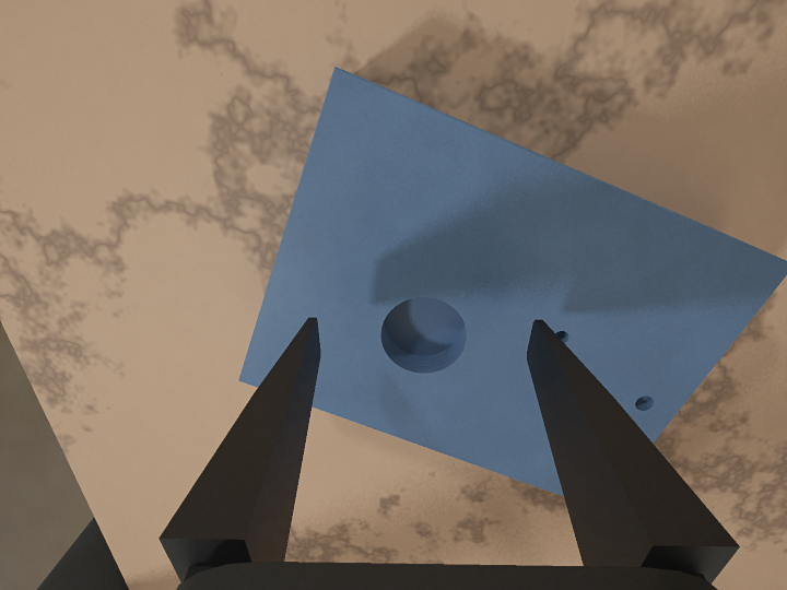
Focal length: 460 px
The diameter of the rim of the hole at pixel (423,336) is 3.6 centimetres.
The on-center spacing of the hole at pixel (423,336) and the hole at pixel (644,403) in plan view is 10.1 centimetres.
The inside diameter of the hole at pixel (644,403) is 0.8 centimetres.
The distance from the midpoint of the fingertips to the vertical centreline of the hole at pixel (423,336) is 1.3 centimetres.
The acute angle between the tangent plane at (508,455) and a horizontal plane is 0°.
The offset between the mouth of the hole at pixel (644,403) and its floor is 0.5 centimetres.
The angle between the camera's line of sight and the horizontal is 67°.
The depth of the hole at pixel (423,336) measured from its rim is 1.5 centimetres.
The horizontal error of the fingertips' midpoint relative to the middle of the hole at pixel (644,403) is 10.5 centimetres.
